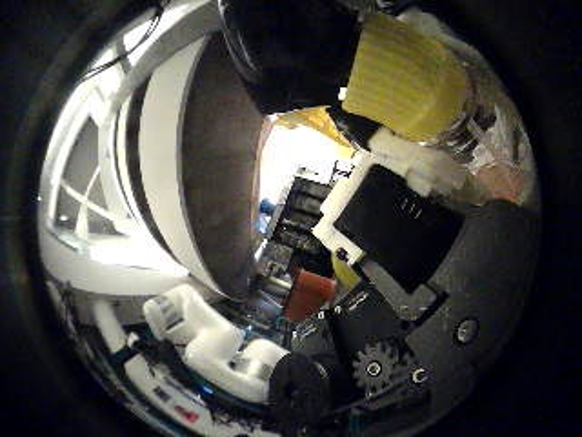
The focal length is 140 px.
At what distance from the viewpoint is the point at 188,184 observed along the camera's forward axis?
4.469ft

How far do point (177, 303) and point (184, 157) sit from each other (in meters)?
1.499

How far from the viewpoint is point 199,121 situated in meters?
1.113

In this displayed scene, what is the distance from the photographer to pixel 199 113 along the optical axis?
3.489 ft

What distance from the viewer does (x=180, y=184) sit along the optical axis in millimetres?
1268

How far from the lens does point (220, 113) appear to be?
131.7cm

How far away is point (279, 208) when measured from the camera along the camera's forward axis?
332.0 cm

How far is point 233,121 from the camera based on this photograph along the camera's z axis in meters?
1.558

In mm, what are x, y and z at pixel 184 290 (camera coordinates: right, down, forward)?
(-301, 211, 299)

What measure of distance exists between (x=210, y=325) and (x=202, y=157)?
1734 millimetres

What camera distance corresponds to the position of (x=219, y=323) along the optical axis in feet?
0.852

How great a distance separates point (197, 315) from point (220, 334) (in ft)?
0.245

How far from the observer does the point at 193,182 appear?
1.433 metres

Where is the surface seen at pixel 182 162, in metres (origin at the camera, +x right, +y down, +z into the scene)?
(-1.148, -0.564, 1.177)

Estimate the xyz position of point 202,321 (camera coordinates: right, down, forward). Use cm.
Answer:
(-21.1, 25.3, 24.2)
